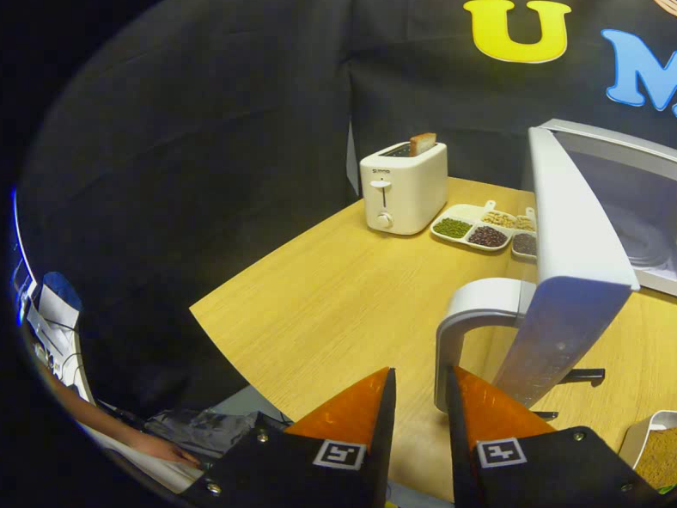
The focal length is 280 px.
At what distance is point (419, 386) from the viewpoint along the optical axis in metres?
0.27

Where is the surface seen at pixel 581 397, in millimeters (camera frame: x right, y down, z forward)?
(231, 174, 168)

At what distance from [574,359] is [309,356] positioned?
312 mm

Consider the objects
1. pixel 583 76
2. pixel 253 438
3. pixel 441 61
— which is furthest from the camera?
pixel 441 61

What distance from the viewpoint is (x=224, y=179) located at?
758 millimetres

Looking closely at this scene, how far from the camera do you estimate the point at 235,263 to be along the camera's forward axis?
2.892ft

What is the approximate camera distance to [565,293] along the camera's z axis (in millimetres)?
64

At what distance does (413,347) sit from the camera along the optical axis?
1.033 feet

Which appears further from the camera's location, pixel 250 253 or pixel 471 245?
pixel 250 253

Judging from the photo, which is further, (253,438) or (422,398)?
(422,398)

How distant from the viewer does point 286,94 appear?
75.1 centimetres

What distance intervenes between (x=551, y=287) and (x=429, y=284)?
14.05 inches

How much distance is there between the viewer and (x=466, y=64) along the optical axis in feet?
1.93

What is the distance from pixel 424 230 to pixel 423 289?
19.5 cm

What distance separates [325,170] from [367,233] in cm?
50.3

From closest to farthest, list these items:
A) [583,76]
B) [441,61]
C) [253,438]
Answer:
[253,438] < [583,76] < [441,61]

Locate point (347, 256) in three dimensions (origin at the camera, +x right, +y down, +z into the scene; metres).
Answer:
(0.016, 0.005, 0.527)

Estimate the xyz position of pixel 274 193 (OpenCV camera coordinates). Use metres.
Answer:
(-0.217, -0.219, 0.889)

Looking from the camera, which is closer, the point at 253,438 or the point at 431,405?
the point at 253,438

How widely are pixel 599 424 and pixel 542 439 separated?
0.774ft

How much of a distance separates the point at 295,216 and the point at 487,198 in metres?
0.63

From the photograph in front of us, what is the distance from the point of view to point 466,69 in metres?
0.60

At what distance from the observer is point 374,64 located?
0.77 metres
